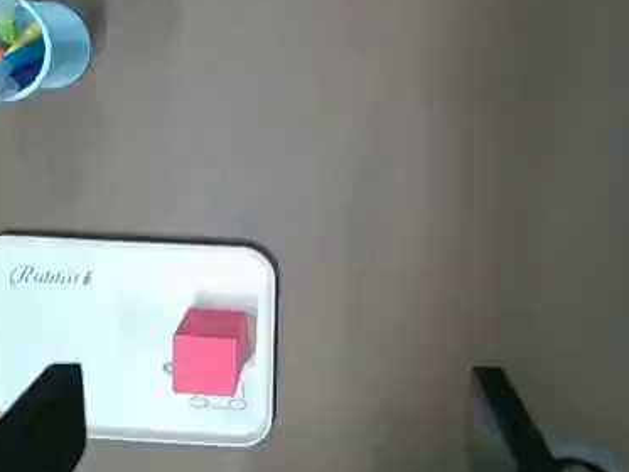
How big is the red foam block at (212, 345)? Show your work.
Physical size ≈ 8.4 cm
Edge pixels: (207, 396), (216, 309)
Size in pixels = sqrt((216 - 207)^2 + (396 - 309)^2) = 87 px
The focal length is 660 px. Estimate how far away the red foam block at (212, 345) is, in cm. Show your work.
Distance = focal length * physical size / size in pixels = 660 * 8.4 / 87 = 63.7 cm
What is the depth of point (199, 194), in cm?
64.8
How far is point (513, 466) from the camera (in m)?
0.106
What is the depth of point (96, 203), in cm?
65.4
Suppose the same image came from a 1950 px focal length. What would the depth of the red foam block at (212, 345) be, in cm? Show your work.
Distance = focal length * physical size / size in pixels = 1950 * 8.4 / 87 = 188.3 cm
